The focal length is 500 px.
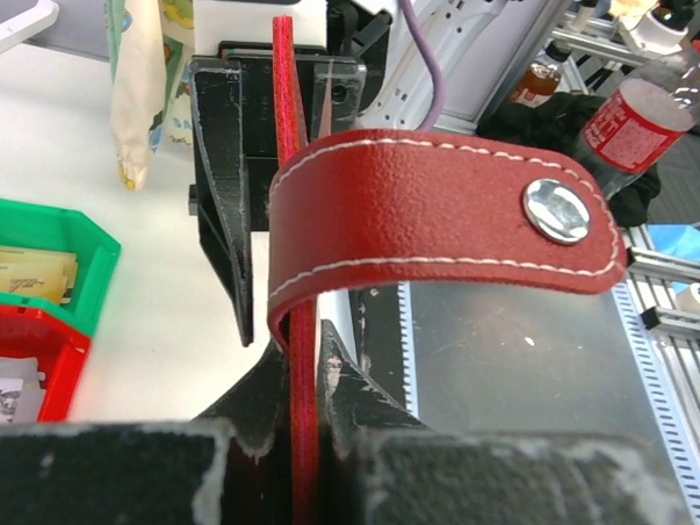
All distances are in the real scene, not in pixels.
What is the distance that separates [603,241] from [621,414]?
71.0 centimetres

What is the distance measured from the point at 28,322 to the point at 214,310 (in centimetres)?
19.4

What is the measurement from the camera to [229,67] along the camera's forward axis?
0.205 m

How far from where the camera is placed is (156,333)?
1.768 ft

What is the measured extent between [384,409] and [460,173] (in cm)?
3.9

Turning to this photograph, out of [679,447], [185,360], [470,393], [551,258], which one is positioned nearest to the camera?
[551,258]

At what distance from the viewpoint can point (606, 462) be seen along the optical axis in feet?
0.111

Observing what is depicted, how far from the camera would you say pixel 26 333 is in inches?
17.82

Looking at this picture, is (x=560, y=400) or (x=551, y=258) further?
(x=560, y=400)

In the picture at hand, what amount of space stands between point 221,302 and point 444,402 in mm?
289

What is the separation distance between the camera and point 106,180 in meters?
0.637

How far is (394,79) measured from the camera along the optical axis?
57.2 centimetres

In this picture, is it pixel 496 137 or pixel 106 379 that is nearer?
pixel 106 379

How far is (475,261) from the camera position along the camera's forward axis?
6.3 centimetres

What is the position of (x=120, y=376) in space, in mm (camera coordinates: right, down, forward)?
(-238, 118, 501)

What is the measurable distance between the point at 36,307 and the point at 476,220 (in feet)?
1.589

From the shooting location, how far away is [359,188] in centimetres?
6.7

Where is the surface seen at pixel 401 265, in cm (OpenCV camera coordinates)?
(0.6, 0.0, 6.2)

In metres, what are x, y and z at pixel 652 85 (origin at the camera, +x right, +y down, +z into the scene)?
(0.394, -0.231, 0.681)

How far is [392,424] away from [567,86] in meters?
1.191

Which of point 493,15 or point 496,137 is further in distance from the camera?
point 496,137

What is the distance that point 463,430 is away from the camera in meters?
0.588

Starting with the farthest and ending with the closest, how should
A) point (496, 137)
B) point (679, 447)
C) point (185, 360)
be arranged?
point (496, 137) > point (679, 447) > point (185, 360)
